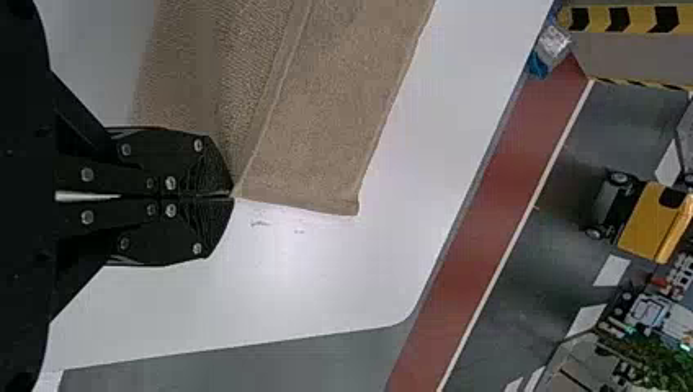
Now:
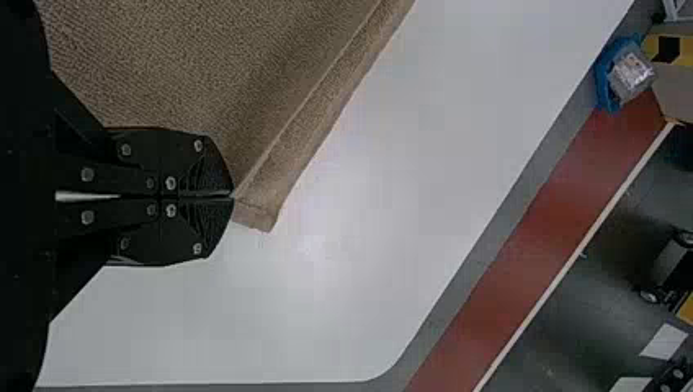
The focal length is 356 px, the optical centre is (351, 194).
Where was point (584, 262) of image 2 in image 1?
[537, 213]
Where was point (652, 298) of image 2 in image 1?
[597, 234]
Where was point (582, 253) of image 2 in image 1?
[535, 206]
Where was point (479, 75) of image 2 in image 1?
[450, 98]
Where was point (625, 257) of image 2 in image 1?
[570, 202]
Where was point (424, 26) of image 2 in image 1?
[415, 76]
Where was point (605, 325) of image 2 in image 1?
[562, 265]
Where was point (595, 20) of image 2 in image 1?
[519, 45]
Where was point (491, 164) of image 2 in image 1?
[463, 154]
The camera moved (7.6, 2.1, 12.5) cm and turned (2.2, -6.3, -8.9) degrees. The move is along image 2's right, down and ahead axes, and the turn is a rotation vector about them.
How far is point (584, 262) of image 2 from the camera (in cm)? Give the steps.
In image 1: (537, 213)
Lens distortion: small
With the camera's turn undone = (537, 213) rotated by (-2.2, 6.3, 8.9) degrees = (584, 262)
Parallax in x = 584 - 584 = 0 px, too small to triangulate
Estimated depth ≈ 260.0 cm
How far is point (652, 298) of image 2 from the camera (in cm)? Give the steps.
In image 1: (597, 234)
Lens distortion: small
With the camera's turn undone = (597, 234) rotated by (-2.2, 6.3, 8.9) degrees = (650, 297)
Parallax in x = 650 - 652 = -2 px, too small to triangulate
Estimated depth ≈ 341.2 cm
